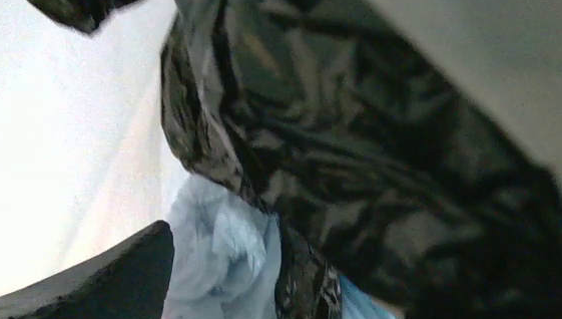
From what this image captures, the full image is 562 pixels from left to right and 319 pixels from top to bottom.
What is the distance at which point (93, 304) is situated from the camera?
0.280 feet

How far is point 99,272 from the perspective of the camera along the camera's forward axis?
9.5 centimetres

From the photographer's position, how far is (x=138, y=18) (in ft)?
1.252

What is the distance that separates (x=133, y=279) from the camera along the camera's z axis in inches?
4.24

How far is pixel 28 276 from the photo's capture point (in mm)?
406

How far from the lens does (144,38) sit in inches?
15.17
